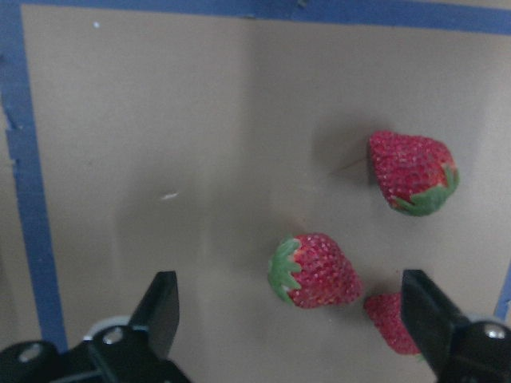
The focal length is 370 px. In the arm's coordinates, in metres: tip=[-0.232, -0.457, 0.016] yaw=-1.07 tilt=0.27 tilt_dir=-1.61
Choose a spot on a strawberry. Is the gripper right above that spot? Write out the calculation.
Strawberry: pixel (311, 274)
Going straight down, the gripper lands at: (288, 281)
Error right in the image ≈ 0.006 m
Error up in the image ≈ 0.009 m
Image right, in the arm's axes = (cos(yaw), sin(yaw)) = (cos(-1.07), sin(-1.07)) = (0.480, -0.877)
Image up, in the arm's axes = (-sin(yaw), cos(yaw)) = (0.877, 0.480)
Move = error right · image right + error up · image up = 0.006 · (0.480, -0.877) + 0.009 · (0.877, 0.480) = (0.011, -0.001) m
New position = tip + move = (-0.232, -0.457) + (0.011, -0.001) = (-0.221, -0.458) m
Distance to move = √(0.011² + (-0.001)²) = 0.011 m
Lined up (within 0.02 m)? 0.011 < 0.02, so yes
